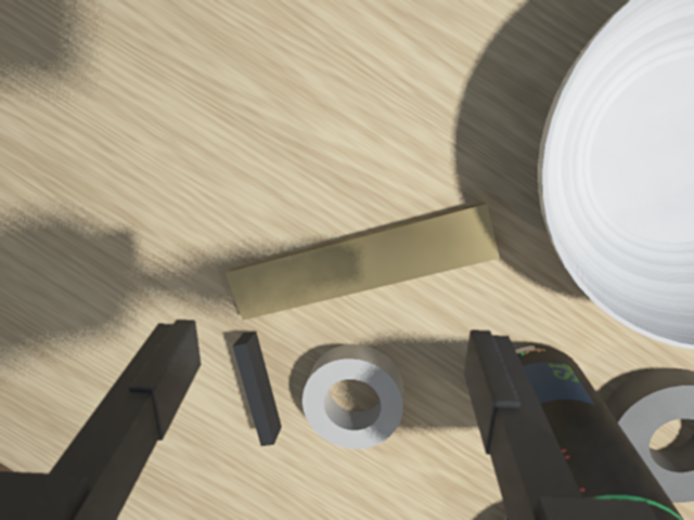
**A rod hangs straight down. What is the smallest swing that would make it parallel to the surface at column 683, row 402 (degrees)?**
About 90°

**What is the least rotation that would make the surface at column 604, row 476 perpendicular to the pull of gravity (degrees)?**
About 90°

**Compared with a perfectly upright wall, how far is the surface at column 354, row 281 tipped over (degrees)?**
About 90°

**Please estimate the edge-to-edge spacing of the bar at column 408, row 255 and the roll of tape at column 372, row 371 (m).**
About 0.031 m

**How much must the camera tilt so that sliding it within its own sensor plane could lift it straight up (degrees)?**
About 73°

